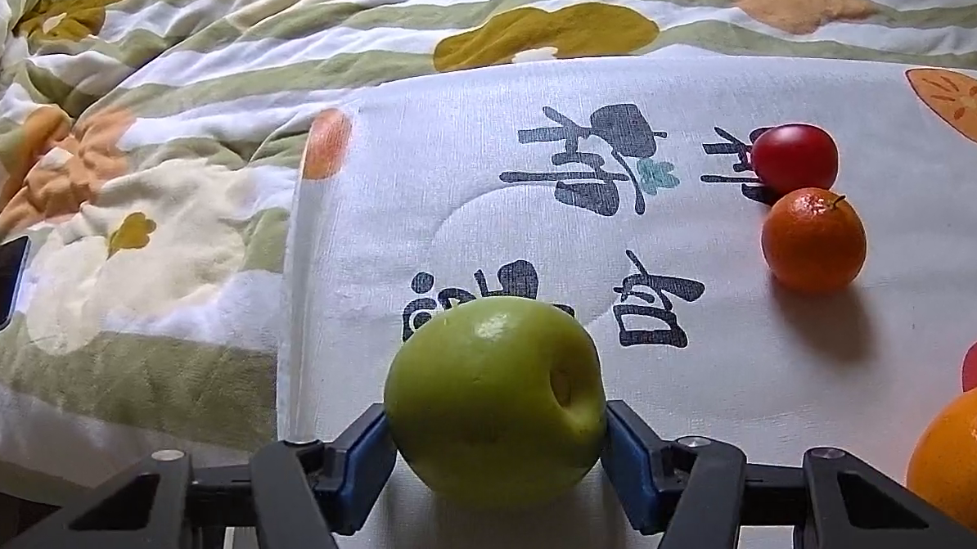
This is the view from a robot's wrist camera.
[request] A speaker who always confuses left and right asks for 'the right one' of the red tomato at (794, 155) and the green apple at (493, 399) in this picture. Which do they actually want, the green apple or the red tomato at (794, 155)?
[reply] the green apple
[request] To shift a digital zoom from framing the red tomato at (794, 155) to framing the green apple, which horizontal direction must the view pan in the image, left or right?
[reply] left
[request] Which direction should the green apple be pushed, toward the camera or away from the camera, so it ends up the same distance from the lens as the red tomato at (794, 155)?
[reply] away from the camera
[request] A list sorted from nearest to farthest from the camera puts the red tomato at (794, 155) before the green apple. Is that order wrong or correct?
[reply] wrong
